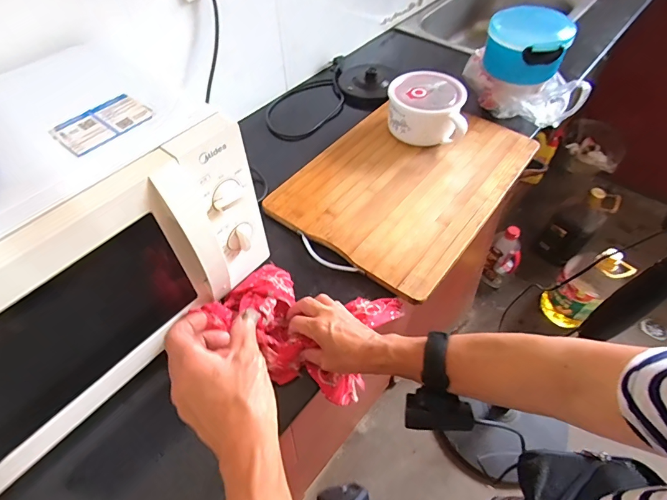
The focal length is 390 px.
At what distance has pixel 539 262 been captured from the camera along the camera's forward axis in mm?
1498

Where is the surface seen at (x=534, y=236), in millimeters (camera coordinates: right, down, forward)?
(754, -52, 1475)

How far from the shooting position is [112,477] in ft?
1.46

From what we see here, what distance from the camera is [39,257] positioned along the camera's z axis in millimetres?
340

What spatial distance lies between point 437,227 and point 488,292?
3.098 feet

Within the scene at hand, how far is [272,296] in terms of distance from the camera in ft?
1.72

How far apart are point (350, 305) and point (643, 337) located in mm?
1282

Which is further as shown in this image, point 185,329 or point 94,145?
point 94,145

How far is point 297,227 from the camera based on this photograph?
0.63m

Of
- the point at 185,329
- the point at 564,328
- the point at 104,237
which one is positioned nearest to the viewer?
the point at 185,329

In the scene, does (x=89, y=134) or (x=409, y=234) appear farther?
(x=409, y=234)

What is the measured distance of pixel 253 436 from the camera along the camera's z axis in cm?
26.5

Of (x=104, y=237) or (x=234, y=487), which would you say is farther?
(x=104, y=237)

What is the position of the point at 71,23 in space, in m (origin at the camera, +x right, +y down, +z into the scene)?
(-0.382, -0.330, 0.577)

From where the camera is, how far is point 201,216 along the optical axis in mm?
422

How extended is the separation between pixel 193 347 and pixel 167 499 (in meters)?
0.27

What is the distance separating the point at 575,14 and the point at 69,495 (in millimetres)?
1663

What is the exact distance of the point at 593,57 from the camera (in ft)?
3.38

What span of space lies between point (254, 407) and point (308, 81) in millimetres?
815

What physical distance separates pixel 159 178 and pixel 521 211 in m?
1.40

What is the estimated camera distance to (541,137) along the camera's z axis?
4.719 feet

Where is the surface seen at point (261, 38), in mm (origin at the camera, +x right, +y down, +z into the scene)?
(-145, -424, 789)

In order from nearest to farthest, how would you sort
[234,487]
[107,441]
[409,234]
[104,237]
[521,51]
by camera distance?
[234,487] → [104,237] → [107,441] → [409,234] → [521,51]
